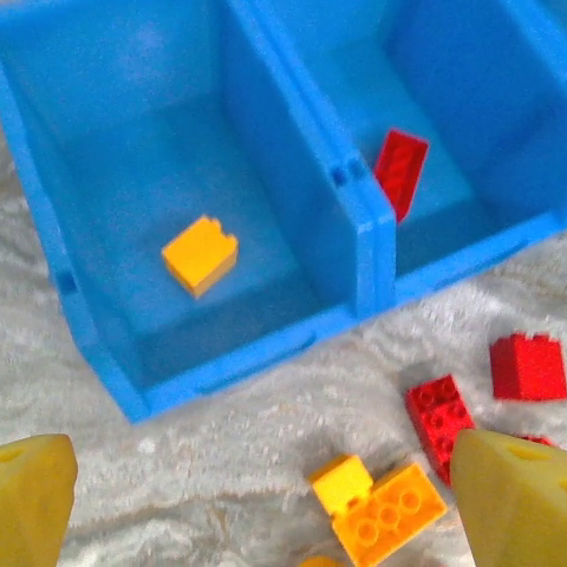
Prompt: Check: the red lego at pixel [399, 171] lies to the left of the end effector?
Response: nope

Prompt: How much reach is still needed along the approach axis to get level with the red lego at pixel [399, 171]? (in millimeters) Just the number.
Response: 271

